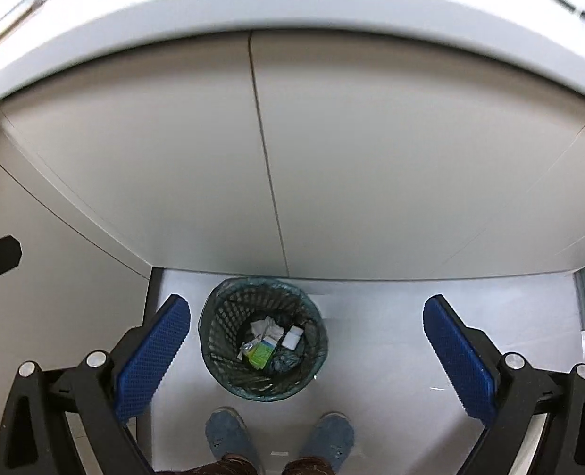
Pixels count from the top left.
point 305,41 rearward offset from point 465,28: 4.9 cm
deeper of point 180,420 and point 537,120: point 180,420
distance from point 448,296 to point 305,41: 90.5 cm
point 537,120 → point 180,420 length: 107.7 cm
distance from point 465,28 to point 413,275: 67.9 cm
